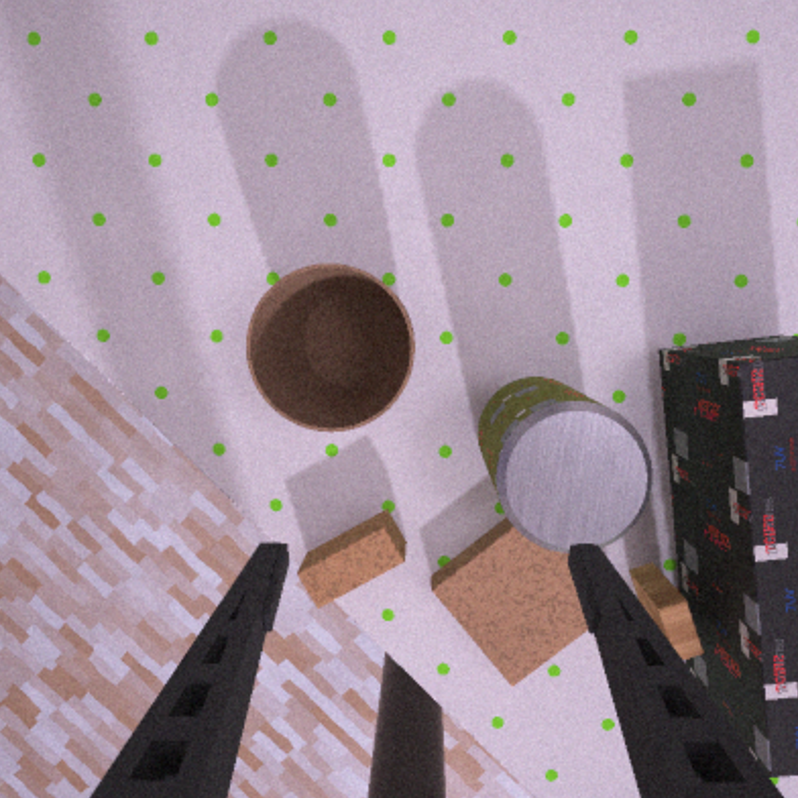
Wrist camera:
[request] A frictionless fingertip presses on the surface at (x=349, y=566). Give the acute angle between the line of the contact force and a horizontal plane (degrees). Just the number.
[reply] 90
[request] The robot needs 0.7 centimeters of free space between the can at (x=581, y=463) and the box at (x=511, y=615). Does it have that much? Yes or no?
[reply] no
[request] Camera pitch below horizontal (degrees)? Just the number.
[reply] 81
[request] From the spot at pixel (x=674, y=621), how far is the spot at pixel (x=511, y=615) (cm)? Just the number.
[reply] 9.5
